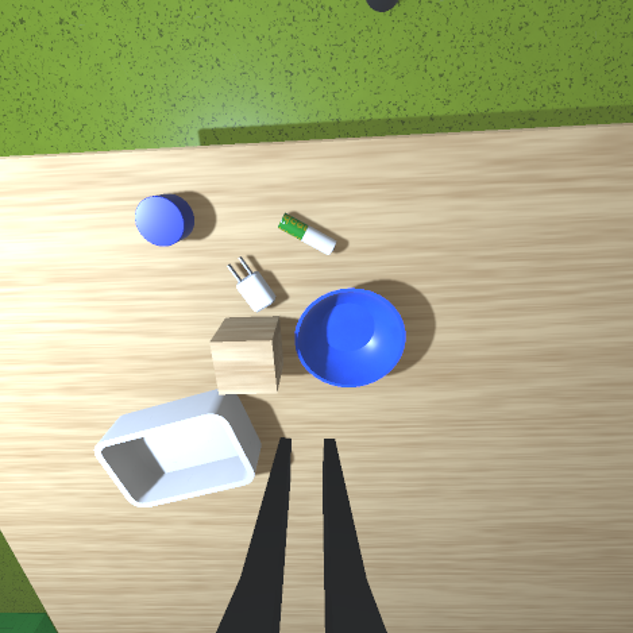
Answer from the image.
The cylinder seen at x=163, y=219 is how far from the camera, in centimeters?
~29.1 centimeters
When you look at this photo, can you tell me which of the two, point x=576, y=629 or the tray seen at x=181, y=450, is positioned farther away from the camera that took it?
point x=576, y=629
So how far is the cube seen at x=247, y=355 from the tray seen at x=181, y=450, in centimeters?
~18.7 centimeters
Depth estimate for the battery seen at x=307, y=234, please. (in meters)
~0.303 meters
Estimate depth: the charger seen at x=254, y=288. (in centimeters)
~32.1 centimeters
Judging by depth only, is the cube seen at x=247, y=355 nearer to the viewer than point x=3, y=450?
yes
